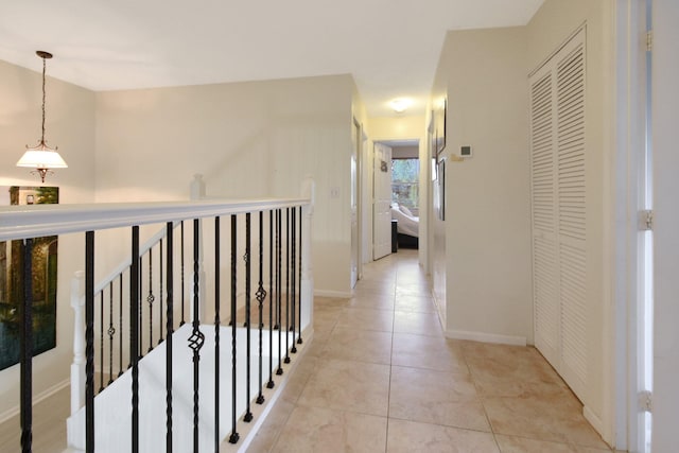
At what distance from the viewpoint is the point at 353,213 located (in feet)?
12.5

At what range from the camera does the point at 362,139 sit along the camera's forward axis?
14.5 feet

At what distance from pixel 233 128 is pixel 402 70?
2.01 meters

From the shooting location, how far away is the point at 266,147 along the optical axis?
3.70 meters

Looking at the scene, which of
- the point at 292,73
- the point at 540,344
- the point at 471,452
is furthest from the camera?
the point at 292,73

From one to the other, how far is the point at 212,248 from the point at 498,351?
3.13 m

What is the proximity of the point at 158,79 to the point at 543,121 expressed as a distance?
389 centimetres

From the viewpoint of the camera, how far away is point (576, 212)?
1.72 metres

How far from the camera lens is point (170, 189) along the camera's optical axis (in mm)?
4004

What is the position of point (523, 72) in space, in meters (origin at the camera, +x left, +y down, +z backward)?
(-1.31, -1.09, -2.28)

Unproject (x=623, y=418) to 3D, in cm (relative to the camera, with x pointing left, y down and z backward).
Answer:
(-121, 82, -137)

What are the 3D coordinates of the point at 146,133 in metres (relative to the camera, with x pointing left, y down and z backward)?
(2.40, -1.17, -4.00)

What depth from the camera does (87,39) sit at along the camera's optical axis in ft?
9.26

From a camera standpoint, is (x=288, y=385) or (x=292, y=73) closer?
(x=288, y=385)

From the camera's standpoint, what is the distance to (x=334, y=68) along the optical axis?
3.34 metres

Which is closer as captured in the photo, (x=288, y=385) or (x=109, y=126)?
(x=288, y=385)

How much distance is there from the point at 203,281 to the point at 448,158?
2.30m

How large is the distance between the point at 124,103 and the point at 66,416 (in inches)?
145

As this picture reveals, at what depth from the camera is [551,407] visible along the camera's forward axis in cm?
165

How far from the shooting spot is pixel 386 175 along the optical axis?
235 inches

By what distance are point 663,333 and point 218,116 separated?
4.12 meters

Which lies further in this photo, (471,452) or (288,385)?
(288,385)

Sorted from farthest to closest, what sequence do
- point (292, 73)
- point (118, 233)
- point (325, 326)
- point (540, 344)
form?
1. point (118, 233)
2. point (292, 73)
3. point (325, 326)
4. point (540, 344)
